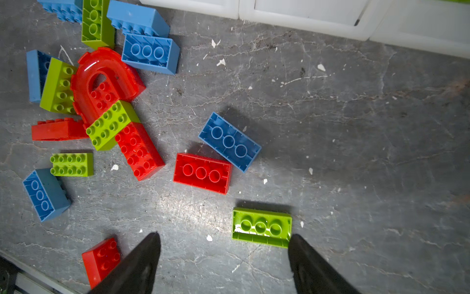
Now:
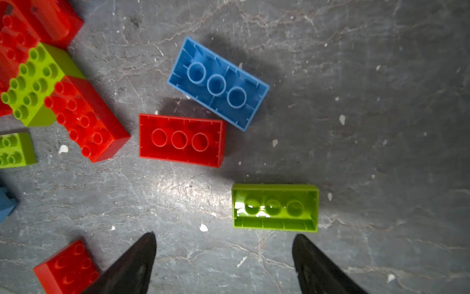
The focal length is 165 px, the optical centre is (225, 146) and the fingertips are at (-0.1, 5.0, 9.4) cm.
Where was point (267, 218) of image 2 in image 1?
[256, 235]
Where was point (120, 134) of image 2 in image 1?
[160, 163]
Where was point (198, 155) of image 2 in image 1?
[212, 184]
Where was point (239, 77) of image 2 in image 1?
[243, 138]
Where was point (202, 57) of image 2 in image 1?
[221, 123]
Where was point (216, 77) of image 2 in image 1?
[229, 136]
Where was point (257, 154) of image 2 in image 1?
[252, 187]
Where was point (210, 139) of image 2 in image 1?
[221, 174]
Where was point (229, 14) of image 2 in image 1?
[241, 96]
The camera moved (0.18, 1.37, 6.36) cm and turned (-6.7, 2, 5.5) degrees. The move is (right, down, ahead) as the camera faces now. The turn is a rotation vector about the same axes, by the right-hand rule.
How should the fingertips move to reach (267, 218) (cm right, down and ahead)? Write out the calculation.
Same point in image 1: (256, 235)
Lens distortion: small, but non-square pixels can throw off triangulation
Estimated depth ≈ 13.3 cm
Right of the camera ≈ 3.4 cm
Down from the camera ≈ 5.4 cm
From the fingertips = (right, down, depth) - fingertips = (3.4, 5.4, 13.3) - (-0.1, 5.0, 9.4) = (3.5, 0.4, 3.9) cm
Between the fingers? no
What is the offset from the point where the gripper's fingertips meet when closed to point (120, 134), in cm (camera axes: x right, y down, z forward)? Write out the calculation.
Same point in image 1: (160, 163)
Lens distortion: small
Without the rotation = (160, 163) rotated by (6.7, -2, -5.5) degrees = (155, 150)
Parallax in x = 155 - 120 = 35 px
Pixels from centre = 155 - 225 = -70 px
Depth = (focal length * move right - pixels from centre * move ahead) / parallax = (165 * 0.18 - (-70) * 6.36) / 35 = (29.7 - (-445.2)) / 35 = 474.9 / 35 = 13.6 cm
Right of the camera = (x - centre x) * depth / focal length = (120 - 225) * 13.6 / 165 = -8.7 cm
Down from the camera = (y - centre y) * depth / focal length = (134 - 146) * 13.6 / 165 = -1.0 cm
From the fingertips = (right, down, depth) - fingertips = (-8.7, -1.0, 13.6) - (-0.1, 5.0, 9.4) = (-8.6, -6.0, 4.2) cm
Between the fingers? no
